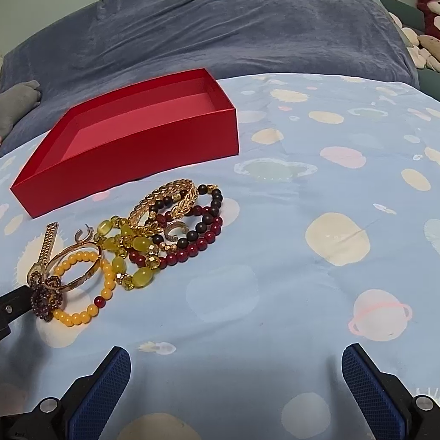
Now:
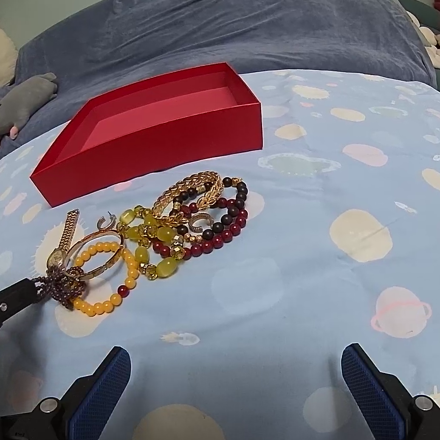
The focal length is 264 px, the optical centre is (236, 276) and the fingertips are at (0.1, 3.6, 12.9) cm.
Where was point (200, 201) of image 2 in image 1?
[175, 210]
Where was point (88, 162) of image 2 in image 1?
[68, 171]
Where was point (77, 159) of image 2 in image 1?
[57, 169]
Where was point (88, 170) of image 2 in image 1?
[68, 180]
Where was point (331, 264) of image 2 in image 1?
[307, 269]
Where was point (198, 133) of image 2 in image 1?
[174, 140]
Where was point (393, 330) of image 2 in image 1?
[372, 333]
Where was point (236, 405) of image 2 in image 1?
[214, 413]
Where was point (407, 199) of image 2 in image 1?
[386, 200]
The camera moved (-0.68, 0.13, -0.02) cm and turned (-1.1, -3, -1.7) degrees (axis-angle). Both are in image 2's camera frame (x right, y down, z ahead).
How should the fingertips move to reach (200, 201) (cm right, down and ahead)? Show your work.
Same point in image 1: (175, 210)
Lens distortion: small
Without the rotation = (175, 210) rotated by (1.1, 3, 1.7) degrees = (191, 204)
Disparity in x = 191 − 200 = -9 px, too small to triangulate
Depth by eye ≈ 17.0 cm
Right of the camera ≈ -2.4 cm
Down from the camera ≈ -5.0 cm
Offset = (right, down, depth) − fingertips = (-2.4, -5.0, 17.0) − (0.1, 3.6, 12.9) = (-2.5, -8.6, 4.1) cm
If I closed now, would that point be between the fingertips? no
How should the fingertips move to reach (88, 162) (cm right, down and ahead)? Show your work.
Same point in image 1: (68, 171)
Lens distortion: too large to triangulate
Depth by eye ≈ 20.5 cm
Right of the camera ≈ -14.0 cm
Down from the camera ≈ -10.9 cm
Offset = (right, down, depth) − fingertips = (-14.0, -10.9, 20.5) − (0.1, 3.6, 12.9) = (-14.1, -14.5, 7.6) cm
If I closed now, would that point be between the fingertips? no
